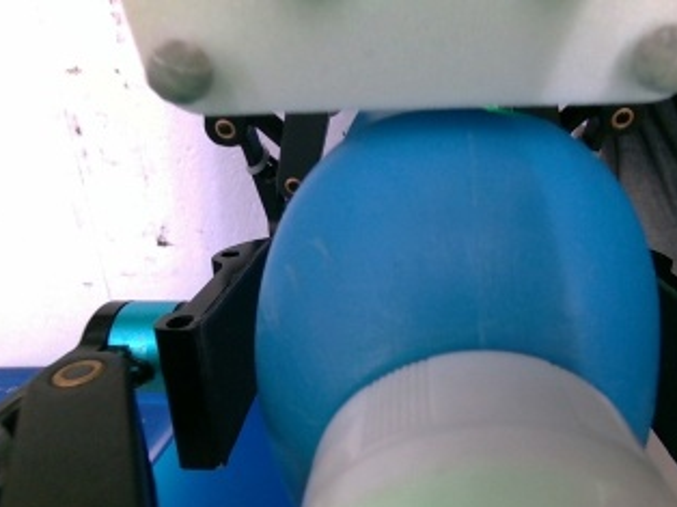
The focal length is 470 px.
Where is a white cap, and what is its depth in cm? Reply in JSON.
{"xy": [479, 436], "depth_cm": 4.7}
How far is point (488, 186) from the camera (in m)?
0.067
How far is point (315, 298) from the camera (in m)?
0.067
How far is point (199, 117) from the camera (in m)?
0.259
